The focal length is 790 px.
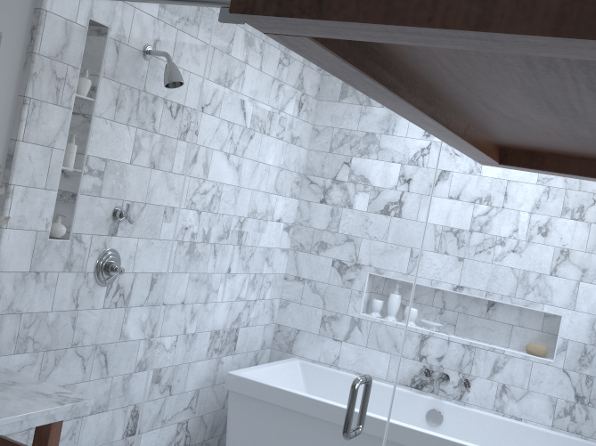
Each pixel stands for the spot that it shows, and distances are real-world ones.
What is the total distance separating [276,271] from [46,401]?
4151 mm

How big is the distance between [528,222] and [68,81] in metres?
3.89

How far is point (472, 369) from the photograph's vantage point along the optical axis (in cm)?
595

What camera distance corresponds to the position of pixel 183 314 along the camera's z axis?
573cm

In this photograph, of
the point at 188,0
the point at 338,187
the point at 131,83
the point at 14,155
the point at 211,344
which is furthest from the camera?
the point at 338,187

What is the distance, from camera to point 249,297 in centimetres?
623

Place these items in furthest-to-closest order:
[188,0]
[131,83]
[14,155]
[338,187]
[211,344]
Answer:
1. [338,187]
2. [131,83]
3. [211,344]
4. [14,155]
5. [188,0]

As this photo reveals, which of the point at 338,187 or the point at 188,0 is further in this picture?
the point at 338,187

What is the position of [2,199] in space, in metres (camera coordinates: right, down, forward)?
(-1.08, -0.08, 2.88)

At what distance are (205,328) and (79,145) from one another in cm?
170

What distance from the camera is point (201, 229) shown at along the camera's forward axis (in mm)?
6076

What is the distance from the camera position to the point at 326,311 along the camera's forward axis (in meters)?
6.36

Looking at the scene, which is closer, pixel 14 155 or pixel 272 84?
pixel 14 155

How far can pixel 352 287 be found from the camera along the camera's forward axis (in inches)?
252

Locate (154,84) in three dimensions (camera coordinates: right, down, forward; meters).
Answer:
(-1.17, -1.13, 6.42)

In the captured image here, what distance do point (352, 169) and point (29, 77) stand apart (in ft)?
14.3

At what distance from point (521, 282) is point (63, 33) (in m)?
4.21

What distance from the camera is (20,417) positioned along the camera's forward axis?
2.28 m

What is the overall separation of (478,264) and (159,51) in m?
3.13

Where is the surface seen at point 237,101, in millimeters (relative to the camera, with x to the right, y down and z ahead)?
(-519, -1046, 6755)

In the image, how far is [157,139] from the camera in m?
6.20

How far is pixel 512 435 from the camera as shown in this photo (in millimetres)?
5702

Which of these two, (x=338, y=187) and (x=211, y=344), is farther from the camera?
(x=338, y=187)
